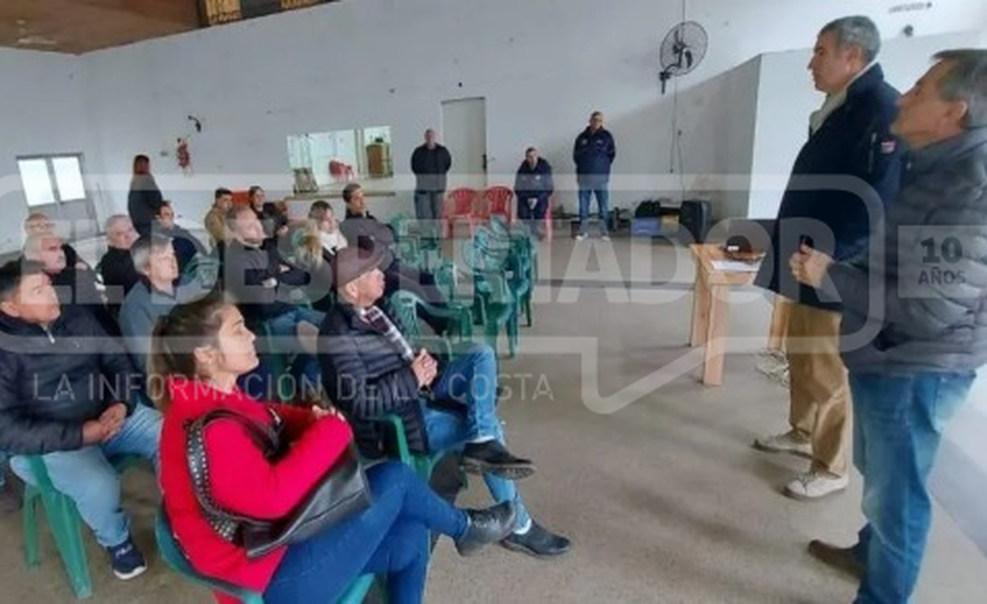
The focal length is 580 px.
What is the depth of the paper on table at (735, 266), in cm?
276.6
